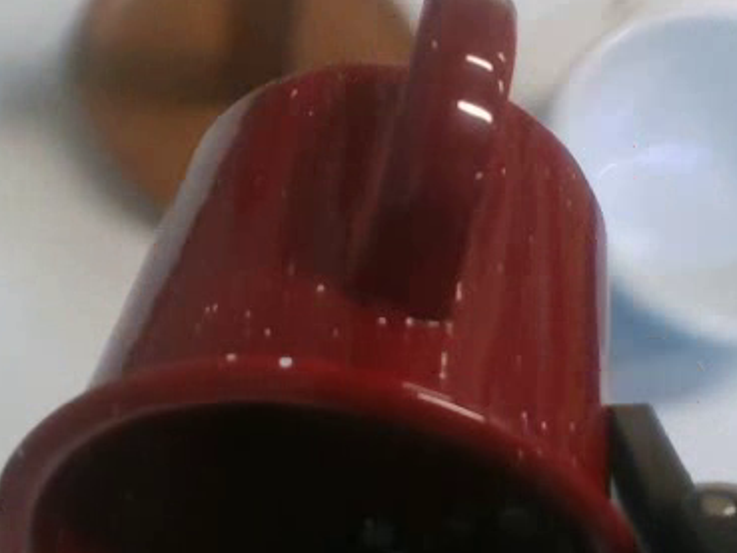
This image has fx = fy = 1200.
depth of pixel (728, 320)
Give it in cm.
43.2
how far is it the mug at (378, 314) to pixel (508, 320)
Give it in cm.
1.9
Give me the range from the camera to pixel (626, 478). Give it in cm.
15.5
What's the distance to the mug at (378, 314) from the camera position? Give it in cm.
14.4
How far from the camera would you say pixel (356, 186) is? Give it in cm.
16.2
